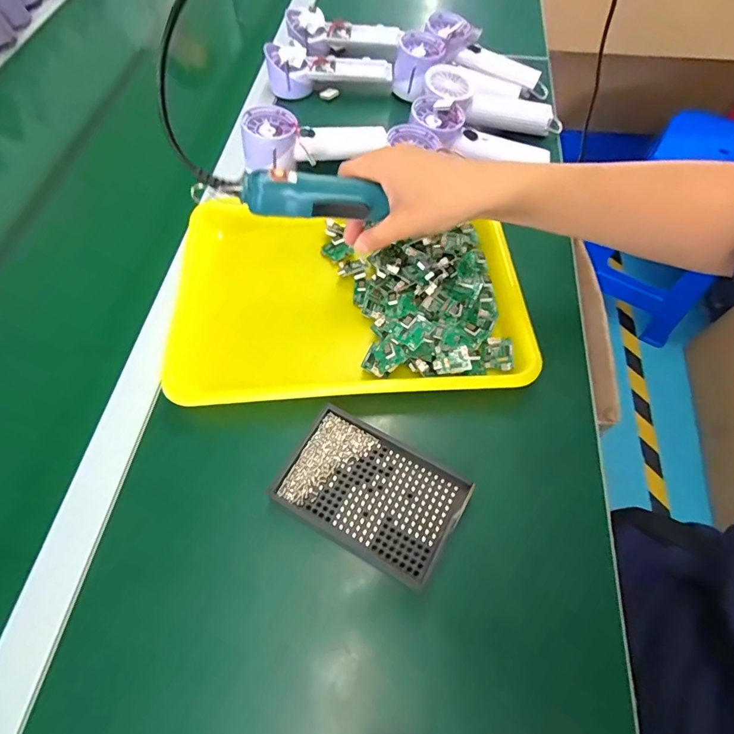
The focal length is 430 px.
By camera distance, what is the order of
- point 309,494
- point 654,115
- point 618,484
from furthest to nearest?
point 654,115 → point 618,484 → point 309,494

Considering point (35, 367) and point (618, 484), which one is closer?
point (35, 367)

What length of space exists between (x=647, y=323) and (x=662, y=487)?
18.05 inches

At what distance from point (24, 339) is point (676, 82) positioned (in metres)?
1.621

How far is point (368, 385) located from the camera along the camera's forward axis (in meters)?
0.370

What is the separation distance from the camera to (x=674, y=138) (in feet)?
3.424

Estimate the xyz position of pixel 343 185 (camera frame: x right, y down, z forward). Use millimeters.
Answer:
(-20, -152, 361)

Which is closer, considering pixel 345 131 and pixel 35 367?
pixel 345 131

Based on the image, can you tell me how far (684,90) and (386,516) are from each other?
1.361 meters

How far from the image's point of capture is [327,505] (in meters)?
0.337

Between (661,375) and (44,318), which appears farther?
(661,375)

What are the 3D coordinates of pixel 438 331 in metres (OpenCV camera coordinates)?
(0.065, -0.033, 0.397)

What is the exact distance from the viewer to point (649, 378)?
3.916 ft

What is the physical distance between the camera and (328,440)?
0.359m

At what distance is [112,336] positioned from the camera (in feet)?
3.388

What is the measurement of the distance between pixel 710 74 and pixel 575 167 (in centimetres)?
109.5

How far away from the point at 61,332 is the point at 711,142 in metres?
1.557

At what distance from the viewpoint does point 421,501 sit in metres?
0.339

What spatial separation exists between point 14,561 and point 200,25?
182.1 centimetres

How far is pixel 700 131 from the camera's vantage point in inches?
40.30

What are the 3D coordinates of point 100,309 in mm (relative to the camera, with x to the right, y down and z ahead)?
(-630, -137, 1018)

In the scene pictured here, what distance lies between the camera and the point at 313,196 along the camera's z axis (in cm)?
34.8

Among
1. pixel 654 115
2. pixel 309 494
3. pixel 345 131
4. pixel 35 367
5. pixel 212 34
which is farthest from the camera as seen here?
pixel 212 34
